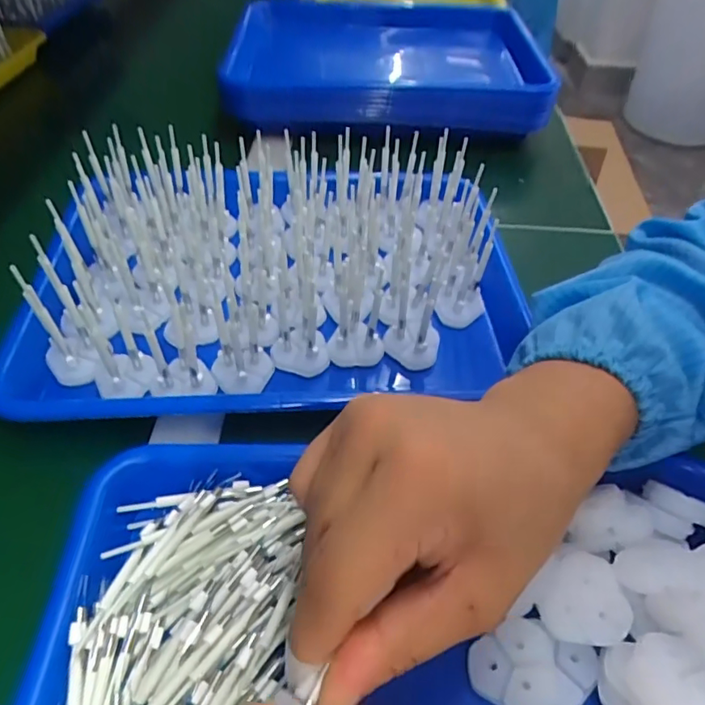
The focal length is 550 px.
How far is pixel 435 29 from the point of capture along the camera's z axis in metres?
0.668

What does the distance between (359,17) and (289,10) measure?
0.288 ft

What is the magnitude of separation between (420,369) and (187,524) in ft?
0.567

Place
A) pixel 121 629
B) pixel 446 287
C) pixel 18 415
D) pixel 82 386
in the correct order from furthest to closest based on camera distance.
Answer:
pixel 446 287 > pixel 82 386 > pixel 18 415 > pixel 121 629

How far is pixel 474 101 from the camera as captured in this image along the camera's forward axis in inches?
21.12

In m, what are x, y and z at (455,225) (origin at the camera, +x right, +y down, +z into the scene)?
(0.078, -0.097, 0.418)

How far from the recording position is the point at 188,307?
1.204ft

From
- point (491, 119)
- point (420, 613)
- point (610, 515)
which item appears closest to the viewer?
point (420, 613)

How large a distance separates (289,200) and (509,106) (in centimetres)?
25.7

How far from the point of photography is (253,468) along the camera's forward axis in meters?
0.290

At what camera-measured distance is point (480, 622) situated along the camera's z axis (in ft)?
0.593

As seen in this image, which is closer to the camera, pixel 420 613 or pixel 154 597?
pixel 420 613

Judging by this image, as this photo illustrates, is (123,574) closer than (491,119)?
Yes

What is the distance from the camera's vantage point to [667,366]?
247 mm

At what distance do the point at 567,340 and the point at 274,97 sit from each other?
39.3 cm

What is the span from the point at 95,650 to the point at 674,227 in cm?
37.2

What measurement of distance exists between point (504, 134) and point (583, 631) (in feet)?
1.548

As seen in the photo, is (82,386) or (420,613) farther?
(82,386)

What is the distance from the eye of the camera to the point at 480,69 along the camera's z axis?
2.323 ft

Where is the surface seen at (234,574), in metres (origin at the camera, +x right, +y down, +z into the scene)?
(-0.054, 0.102, 0.250)

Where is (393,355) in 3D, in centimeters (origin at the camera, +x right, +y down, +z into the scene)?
(2.7, 0.2, 36.7)

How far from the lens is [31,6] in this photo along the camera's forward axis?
26.53 inches

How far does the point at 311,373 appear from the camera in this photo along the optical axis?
0.352m
